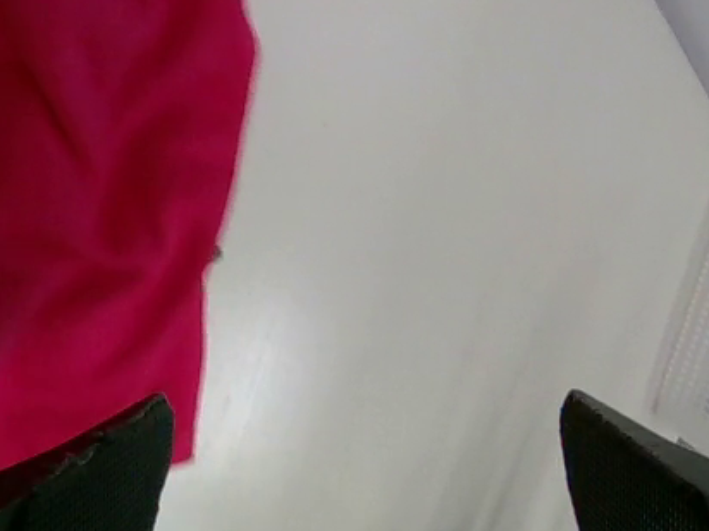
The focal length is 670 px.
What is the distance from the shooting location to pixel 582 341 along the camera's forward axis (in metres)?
0.607

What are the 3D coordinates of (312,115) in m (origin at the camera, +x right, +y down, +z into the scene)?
(-0.020, -0.073, 0.338)

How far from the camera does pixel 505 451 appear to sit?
1.842ft

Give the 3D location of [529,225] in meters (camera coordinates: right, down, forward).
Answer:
(0.128, -0.028, 0.495)

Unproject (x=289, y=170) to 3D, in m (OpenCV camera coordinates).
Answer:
(-0.031, -0.046, 0.337)

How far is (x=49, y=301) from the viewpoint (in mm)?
162

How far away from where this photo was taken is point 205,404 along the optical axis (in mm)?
336

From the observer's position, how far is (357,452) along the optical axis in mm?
428

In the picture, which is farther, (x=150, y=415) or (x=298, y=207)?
(x=298, y=207)

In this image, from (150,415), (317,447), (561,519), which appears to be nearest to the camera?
(150,415)

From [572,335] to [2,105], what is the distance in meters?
0.525

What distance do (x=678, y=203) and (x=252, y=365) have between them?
514 millimetres

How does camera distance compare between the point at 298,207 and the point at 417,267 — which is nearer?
the point at 298,207

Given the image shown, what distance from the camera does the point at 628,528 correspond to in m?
0.105

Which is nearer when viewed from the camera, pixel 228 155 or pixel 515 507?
pixel 228 155

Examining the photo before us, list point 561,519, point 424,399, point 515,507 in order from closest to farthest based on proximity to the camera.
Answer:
point 424,399 → point 515,507 → point 561,519

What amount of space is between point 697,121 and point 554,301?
0.259 m

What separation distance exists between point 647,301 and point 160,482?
2.129 feet

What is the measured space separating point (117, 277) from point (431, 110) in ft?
0.869

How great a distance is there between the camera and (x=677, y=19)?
56.4 cm

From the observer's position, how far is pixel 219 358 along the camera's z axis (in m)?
0.335

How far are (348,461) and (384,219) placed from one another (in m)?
0.157

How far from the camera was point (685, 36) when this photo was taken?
582 mm
